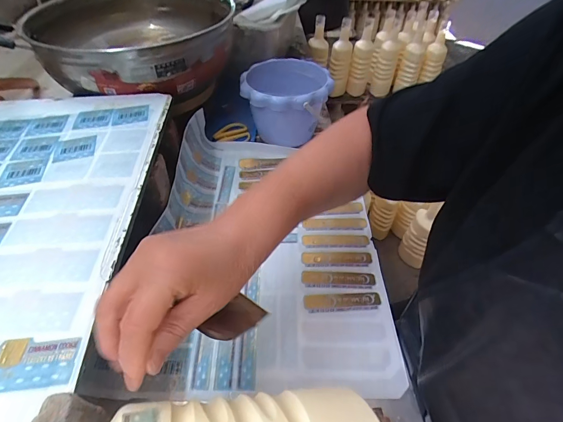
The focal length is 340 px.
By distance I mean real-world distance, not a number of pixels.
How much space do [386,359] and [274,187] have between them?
0.232 m

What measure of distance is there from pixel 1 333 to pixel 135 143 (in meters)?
0.234

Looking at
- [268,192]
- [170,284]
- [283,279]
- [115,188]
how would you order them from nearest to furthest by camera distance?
[170,284]
[268,192]
[115,188]
[283,279]

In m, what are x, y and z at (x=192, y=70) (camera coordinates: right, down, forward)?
(-0.134, -0.210, 0.507)

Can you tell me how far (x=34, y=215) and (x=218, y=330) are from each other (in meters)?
0.230

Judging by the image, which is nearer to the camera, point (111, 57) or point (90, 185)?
point (90, 185)

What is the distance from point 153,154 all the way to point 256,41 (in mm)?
429

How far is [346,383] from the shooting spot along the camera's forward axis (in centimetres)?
35.2

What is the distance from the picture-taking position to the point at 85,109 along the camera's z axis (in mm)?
463

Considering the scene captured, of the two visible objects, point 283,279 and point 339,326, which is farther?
point 283,279

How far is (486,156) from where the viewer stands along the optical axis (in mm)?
244

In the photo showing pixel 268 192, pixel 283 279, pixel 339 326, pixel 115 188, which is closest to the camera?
pixel 268 192

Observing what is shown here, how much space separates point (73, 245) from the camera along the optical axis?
0.311 metres

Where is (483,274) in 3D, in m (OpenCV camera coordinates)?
(0.145, 0.045, 0.242)

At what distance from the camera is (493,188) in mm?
245

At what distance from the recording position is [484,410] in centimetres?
22.2

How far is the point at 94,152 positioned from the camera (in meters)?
0.403

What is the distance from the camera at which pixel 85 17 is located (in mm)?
627

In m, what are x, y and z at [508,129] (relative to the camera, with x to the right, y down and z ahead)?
(0.153, -0.055, 0.228)

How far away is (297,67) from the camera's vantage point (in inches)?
24.51

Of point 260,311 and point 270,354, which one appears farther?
point 270,354

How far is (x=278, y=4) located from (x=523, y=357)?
0.741 meters

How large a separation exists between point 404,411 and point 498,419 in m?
0.144
